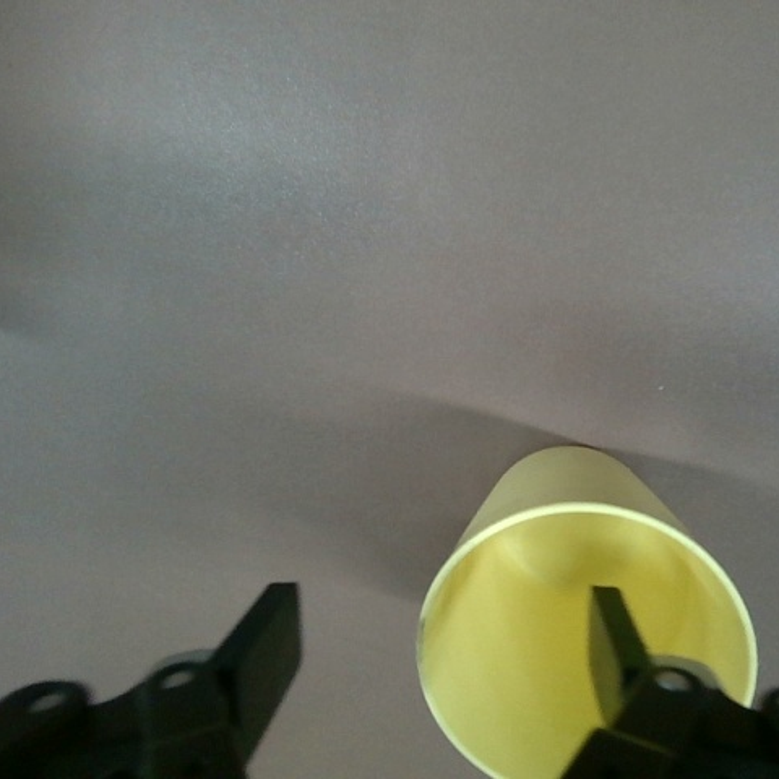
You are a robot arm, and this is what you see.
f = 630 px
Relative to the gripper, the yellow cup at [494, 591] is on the right.
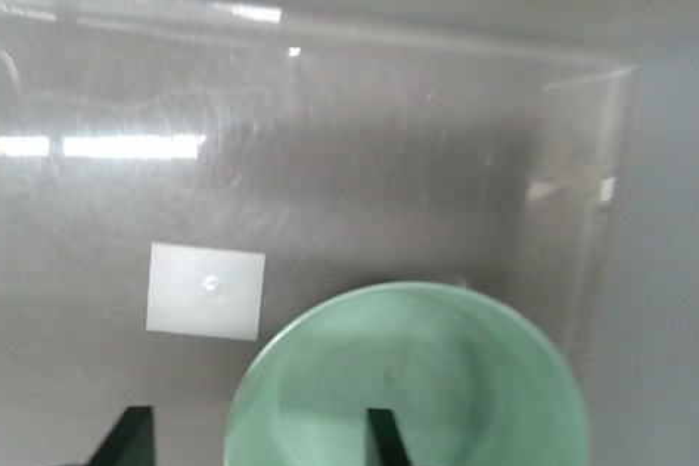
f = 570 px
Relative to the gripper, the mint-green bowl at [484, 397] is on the right.
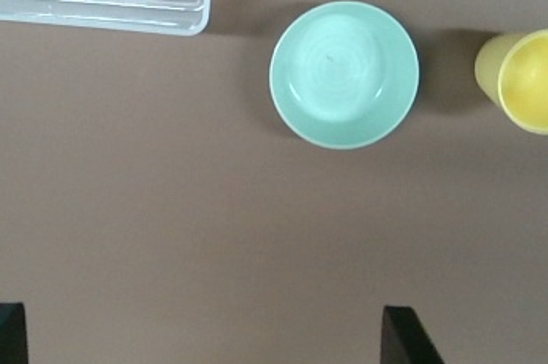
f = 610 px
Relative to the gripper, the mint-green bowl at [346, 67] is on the right.
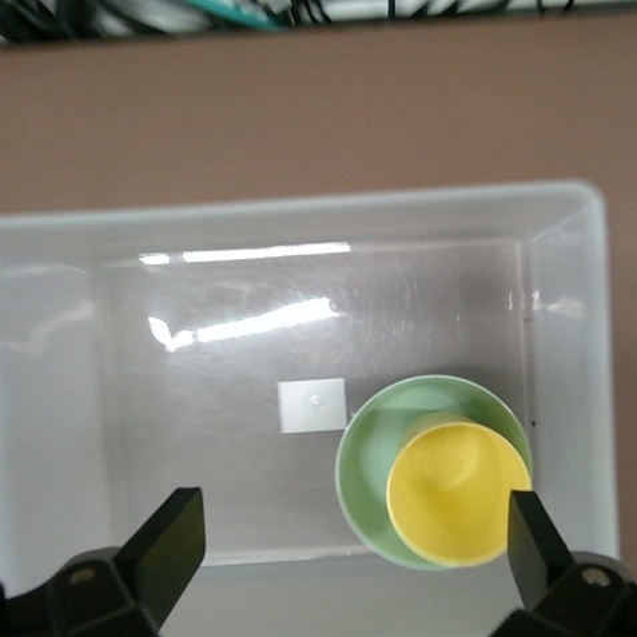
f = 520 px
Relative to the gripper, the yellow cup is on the right.
